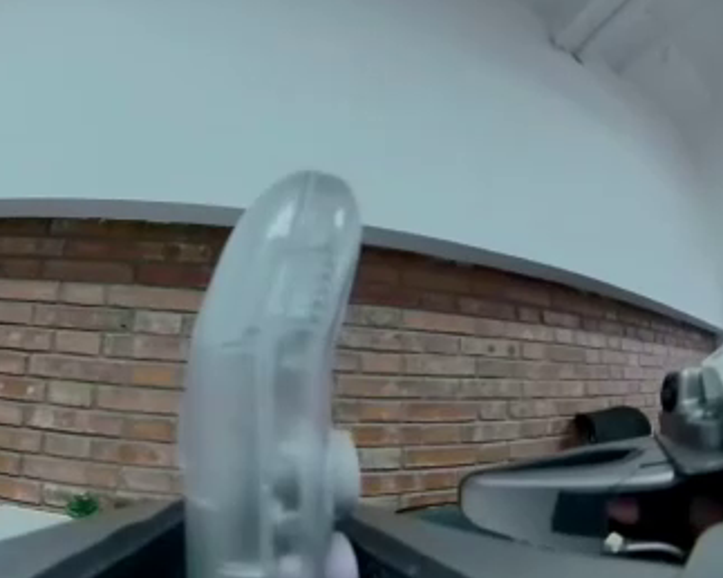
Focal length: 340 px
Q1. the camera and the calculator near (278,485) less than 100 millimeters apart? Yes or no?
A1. yes

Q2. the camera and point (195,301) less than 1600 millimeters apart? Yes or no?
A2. yes

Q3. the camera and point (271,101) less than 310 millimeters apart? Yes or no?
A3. no

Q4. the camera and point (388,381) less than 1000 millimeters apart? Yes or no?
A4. yes

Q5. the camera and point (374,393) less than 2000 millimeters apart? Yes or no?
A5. yes

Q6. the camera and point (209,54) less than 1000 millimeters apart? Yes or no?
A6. yes

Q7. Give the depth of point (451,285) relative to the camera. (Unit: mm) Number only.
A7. 982

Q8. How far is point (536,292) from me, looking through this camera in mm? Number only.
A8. 1135

